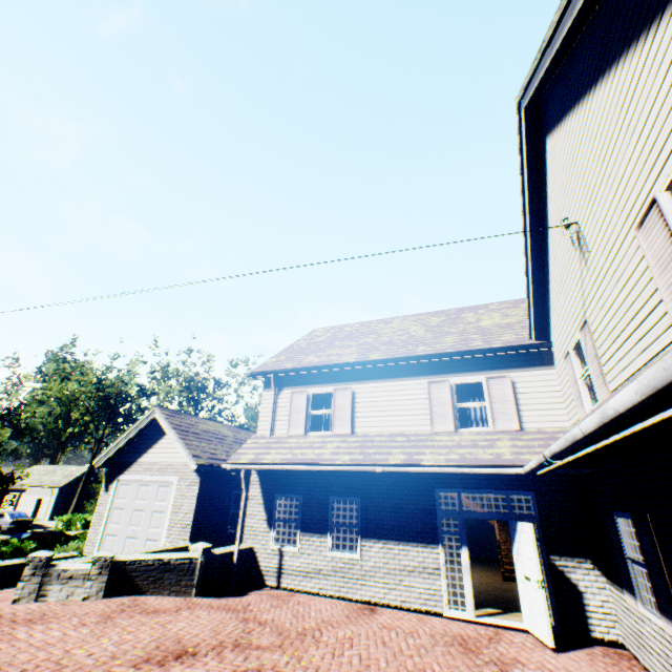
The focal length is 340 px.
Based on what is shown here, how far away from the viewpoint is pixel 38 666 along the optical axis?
4.93 metres

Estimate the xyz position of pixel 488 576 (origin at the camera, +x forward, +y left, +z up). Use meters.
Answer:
(12.58, -5.72, -9.02)

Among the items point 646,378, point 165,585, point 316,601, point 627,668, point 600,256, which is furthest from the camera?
point 316,601

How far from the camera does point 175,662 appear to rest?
17.3 ft

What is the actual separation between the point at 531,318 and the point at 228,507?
1343cm

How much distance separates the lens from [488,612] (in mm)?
8711

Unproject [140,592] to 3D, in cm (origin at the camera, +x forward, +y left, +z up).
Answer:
(823, 479, -629)

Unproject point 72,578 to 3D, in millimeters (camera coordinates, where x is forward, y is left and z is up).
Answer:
(7863, 6155, -5664)

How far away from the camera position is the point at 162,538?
488 inches

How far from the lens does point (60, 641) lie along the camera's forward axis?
18.8ft

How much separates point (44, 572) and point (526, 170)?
49.0ft

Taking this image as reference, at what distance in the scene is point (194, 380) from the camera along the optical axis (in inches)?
1731

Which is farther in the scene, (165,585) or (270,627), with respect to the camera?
(165,585)

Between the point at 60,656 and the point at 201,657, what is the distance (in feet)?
6.92

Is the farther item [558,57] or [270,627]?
[270,627]

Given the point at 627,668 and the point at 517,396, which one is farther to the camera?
the point at 517,396

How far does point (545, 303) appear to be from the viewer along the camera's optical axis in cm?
977

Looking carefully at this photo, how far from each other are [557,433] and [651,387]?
342 inches

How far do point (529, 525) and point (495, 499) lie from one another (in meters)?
11.1

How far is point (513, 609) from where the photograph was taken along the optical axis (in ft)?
29.7

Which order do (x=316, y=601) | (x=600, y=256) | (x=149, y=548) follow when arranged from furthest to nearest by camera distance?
(x=149, y=548) → (x=316, y=601) → (x=600, y=256)

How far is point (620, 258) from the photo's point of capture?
16.6ft

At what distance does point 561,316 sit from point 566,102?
4647 mm
